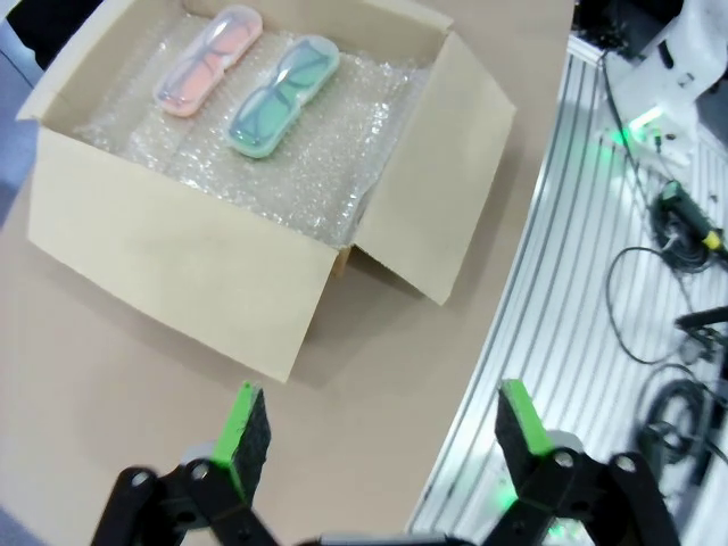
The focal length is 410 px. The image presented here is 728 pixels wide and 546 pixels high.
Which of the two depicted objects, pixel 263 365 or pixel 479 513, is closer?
pixel 263 365

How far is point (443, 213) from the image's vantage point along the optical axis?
355mm

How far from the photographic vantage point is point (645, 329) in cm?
57.5

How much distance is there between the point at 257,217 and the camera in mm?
305

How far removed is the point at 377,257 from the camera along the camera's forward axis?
1.023 feet

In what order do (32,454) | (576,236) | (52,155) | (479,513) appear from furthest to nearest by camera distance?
1. (576,236)
2. (479,513)
3. (32,454)
4. (52,155)

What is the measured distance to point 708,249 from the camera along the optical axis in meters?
0.61

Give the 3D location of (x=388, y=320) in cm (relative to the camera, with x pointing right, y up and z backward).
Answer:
(2.4, -4.0, -40.1)

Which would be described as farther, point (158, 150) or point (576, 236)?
point (576, 236)

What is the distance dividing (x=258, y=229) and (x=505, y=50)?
413mm

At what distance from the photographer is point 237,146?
0.40 m

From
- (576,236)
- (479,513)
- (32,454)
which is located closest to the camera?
(32,454)

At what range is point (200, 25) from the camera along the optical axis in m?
0.44

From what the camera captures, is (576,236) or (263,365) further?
(576,236)

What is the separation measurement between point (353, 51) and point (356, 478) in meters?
0.47

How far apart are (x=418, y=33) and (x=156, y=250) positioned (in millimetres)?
335

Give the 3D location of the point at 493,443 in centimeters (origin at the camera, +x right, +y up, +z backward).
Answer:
(18.2, -23.1, -53.1)

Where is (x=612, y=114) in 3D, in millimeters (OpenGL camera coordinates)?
(466, 309, -631)

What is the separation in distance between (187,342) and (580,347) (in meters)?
0.54

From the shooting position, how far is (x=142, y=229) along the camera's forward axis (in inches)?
12.70

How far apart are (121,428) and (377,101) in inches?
17.72

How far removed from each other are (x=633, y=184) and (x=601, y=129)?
117mm

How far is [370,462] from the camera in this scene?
1.233ft
